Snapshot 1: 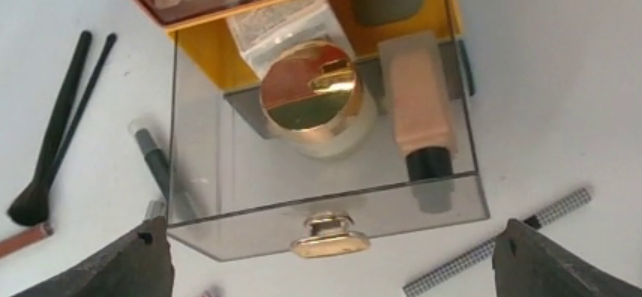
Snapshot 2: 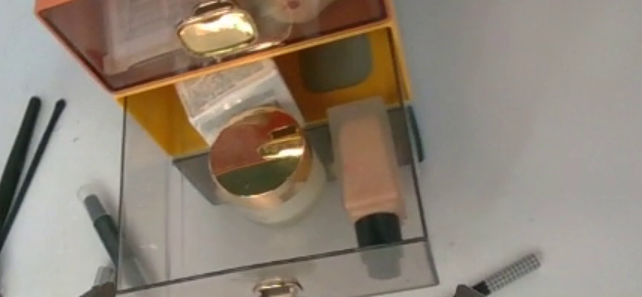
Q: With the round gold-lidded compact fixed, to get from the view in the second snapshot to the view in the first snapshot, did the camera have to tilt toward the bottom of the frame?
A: Yes.
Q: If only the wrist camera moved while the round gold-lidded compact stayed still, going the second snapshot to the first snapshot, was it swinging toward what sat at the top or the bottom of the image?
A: The bottom.
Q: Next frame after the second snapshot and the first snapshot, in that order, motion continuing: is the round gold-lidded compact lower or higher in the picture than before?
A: Higher.
